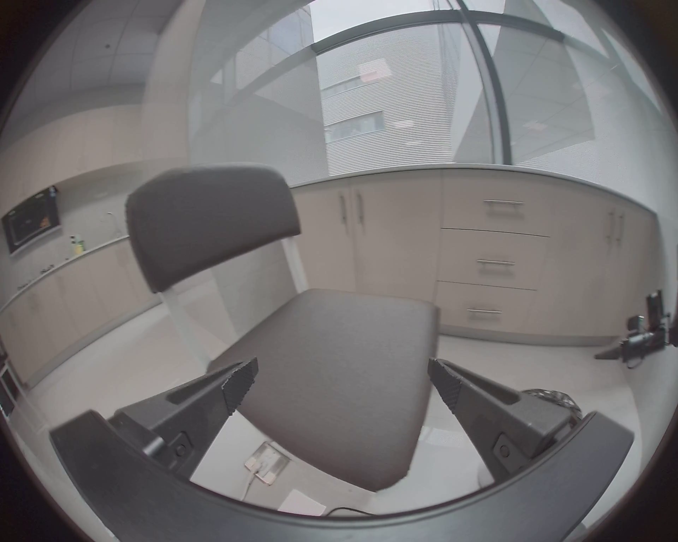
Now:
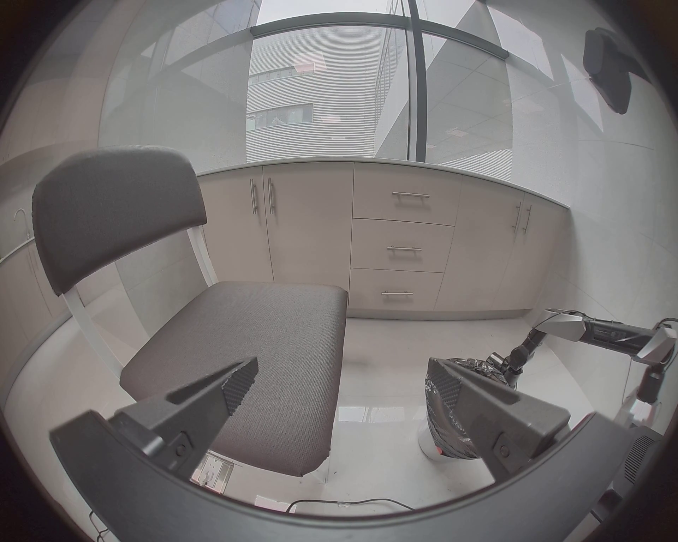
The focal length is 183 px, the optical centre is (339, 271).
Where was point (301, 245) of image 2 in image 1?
[388, 255]
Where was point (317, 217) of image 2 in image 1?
[405, 227]
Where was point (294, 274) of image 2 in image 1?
[379, 284]
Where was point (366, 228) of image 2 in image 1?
[456, 239]
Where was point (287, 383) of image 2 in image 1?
[379, 399]
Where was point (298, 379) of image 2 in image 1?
[389, 396]
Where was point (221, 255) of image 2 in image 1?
[308, 261]
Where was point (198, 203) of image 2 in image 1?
[293, 214]
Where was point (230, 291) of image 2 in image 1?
[321, 299]
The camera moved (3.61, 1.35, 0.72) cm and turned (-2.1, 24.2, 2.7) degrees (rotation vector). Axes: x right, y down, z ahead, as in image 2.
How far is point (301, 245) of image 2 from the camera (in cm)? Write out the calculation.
In image 1: (388, 255)
Lens distortion: small
Without the rotation = (388, 255) rotated by (2.1, -24.2, -2.7) degrees = (308, 248)
Shift in x = 308 - 301 = 7 px, too small to triangulate
Depth by eye: about 78.5 cm
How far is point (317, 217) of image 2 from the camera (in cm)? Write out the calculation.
In image 1: (405, 227)
Lens distortion: small
Without the rotation = (405, 227) rotated by (2.1, -24.2, -2.7) degrees = (323, 221)
Shift in x = 323 - 317 = 6 px, too small to triangulate
Depth by eye: about 72.6 cm
